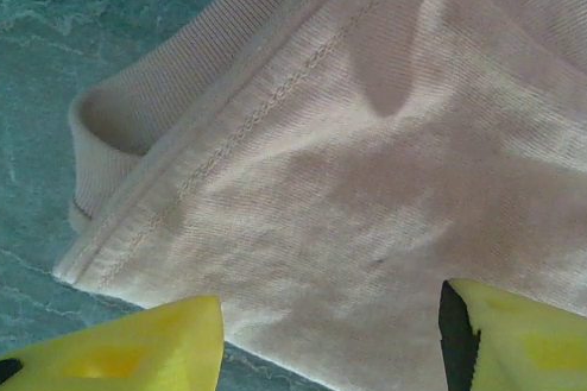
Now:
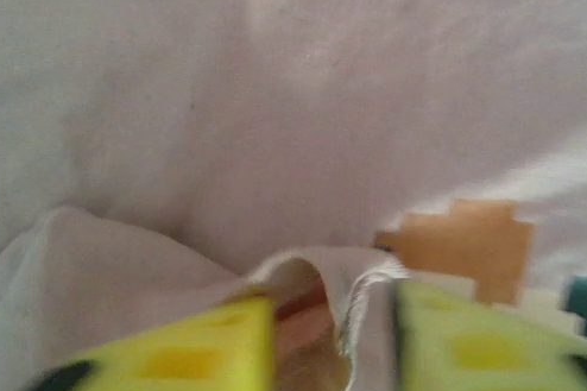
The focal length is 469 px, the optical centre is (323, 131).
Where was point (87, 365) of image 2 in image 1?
on the gripper
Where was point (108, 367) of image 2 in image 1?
on the gripper
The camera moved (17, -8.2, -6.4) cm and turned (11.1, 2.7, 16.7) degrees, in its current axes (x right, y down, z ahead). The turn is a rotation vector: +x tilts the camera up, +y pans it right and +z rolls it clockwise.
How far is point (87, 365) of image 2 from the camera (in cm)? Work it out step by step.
In image 1: it moves with the camera, so can't triangulate
Depth by eye ≈ 6.3 cm
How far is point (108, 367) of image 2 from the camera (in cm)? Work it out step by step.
In image 1: it moves with the camera, so can't triangulate
Depth by eye ≈ 6.3 cm
